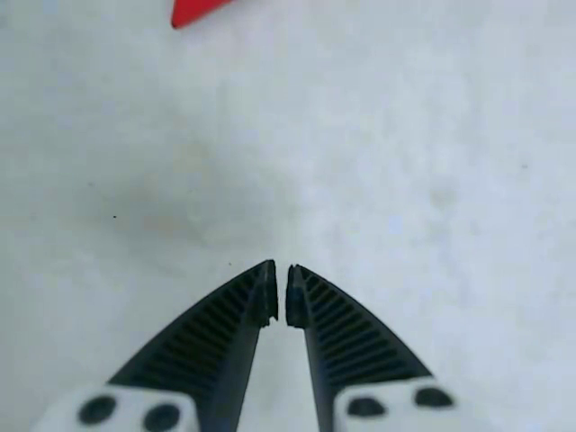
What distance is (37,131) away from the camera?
11.7 centimetres

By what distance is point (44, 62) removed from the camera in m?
0.106

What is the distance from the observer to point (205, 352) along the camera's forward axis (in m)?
0.091

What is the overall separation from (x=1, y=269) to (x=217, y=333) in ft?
0.326

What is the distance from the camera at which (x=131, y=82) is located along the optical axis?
0.110 meters

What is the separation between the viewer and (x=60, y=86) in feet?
0.362

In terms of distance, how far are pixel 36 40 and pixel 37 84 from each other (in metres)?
0.012

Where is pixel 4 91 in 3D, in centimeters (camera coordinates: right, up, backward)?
(-7.8, 3.3, -10.8)

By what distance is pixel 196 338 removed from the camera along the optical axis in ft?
0.308

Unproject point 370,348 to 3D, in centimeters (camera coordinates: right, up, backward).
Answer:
(1.6, -3.0, -9.2)

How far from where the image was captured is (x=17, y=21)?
0.100 m

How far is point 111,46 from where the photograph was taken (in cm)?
10.4

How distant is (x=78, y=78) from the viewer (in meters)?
0.109

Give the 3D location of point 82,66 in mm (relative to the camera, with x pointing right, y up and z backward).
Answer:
(-57, 40, -107)
